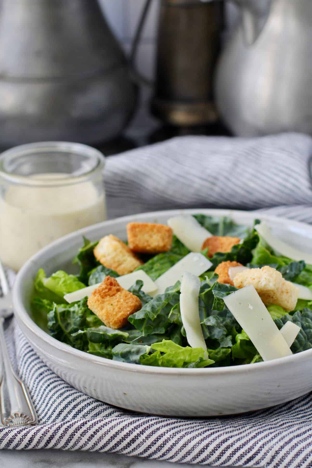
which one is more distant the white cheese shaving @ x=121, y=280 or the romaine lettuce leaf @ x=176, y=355 The white cheese shaving.
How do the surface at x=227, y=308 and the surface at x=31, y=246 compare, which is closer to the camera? The surface at x=227, y=308.
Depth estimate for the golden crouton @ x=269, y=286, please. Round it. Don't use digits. Forty-eight centimetres.
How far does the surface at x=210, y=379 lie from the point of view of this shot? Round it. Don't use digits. Forty-four centimetres.
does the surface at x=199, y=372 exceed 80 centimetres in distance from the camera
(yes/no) No.
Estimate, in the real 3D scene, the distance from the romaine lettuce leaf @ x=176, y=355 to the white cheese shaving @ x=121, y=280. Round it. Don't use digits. Nine centimetres.
